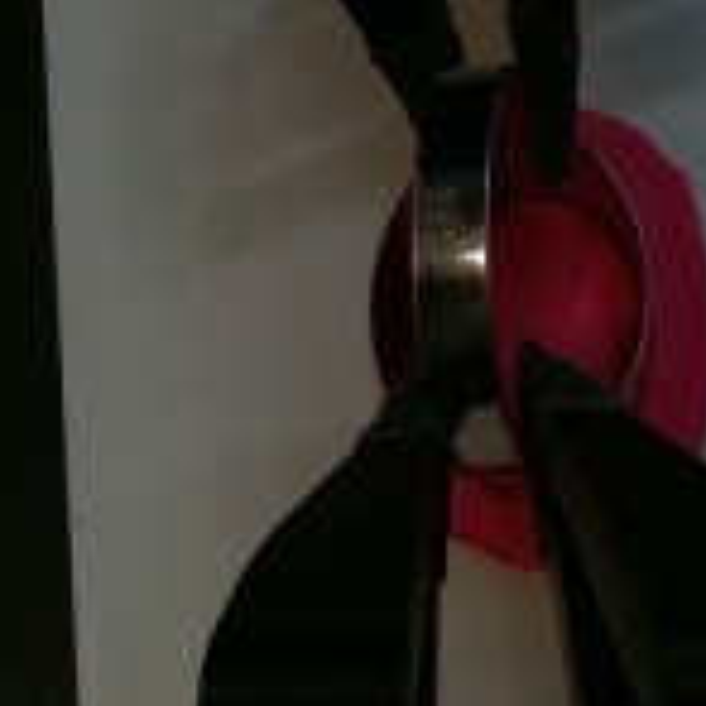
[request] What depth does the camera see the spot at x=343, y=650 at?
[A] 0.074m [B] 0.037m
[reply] A
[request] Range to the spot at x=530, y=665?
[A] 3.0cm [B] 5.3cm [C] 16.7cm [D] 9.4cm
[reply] C
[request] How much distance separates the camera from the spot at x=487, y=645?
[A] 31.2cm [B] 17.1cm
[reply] B
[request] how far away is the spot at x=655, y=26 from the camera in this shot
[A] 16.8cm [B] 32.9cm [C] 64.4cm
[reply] A
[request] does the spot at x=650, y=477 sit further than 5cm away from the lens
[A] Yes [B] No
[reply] A
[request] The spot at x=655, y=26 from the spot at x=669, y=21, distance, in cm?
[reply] 0.3cm
